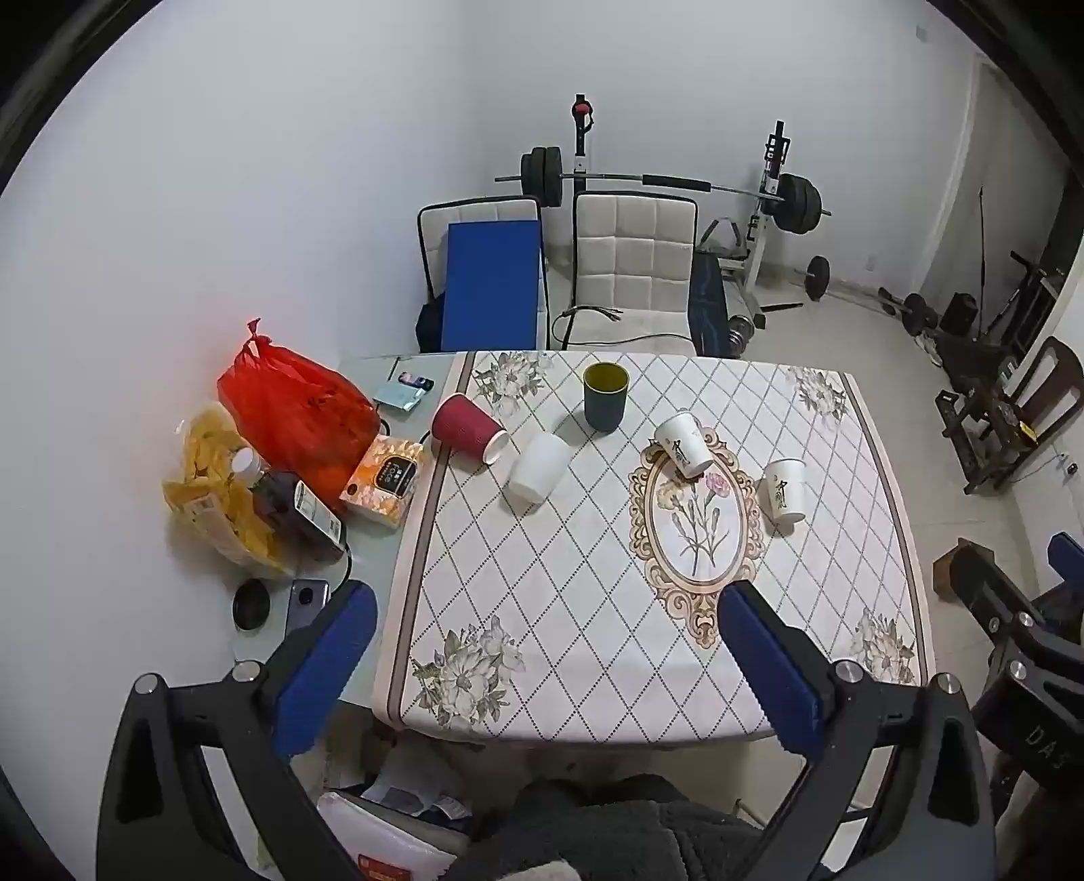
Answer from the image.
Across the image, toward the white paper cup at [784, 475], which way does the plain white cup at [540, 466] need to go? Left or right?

Right

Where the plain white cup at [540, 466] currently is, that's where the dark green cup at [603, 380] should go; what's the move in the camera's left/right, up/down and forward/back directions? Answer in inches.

4.1 inches left; 5.6 inches down; 2.3 inches back

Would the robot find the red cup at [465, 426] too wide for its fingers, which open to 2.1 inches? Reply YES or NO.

YES

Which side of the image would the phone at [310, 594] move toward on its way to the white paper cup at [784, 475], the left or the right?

Right

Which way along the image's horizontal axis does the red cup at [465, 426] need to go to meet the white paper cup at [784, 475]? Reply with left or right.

Right

